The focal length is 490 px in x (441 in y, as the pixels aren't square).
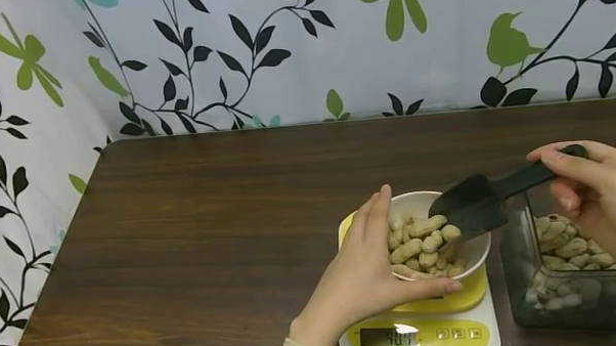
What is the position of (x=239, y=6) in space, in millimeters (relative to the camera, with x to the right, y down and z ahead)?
(-82, -212, 593)

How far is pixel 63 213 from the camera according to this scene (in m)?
0.654

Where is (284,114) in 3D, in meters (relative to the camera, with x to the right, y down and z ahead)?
(-0.035, -0.092, 0.723)

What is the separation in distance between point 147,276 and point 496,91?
1.736 feet

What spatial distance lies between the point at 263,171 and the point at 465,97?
29.8 cm

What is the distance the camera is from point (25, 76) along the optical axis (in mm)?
615

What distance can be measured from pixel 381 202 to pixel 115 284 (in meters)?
0.349

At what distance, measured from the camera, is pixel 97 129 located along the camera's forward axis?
765 mm

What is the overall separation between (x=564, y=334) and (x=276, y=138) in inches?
18.14

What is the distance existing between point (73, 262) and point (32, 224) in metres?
0.075

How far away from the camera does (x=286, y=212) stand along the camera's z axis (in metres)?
0.629

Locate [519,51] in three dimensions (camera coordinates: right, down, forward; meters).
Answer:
(0.257, -0.163, 0.648)

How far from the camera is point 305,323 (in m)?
0.393

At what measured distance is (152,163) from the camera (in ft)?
2.423

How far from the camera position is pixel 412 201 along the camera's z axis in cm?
51.4

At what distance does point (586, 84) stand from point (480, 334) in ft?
1.364

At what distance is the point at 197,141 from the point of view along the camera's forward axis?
766 mm

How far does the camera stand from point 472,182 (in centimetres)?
44.5
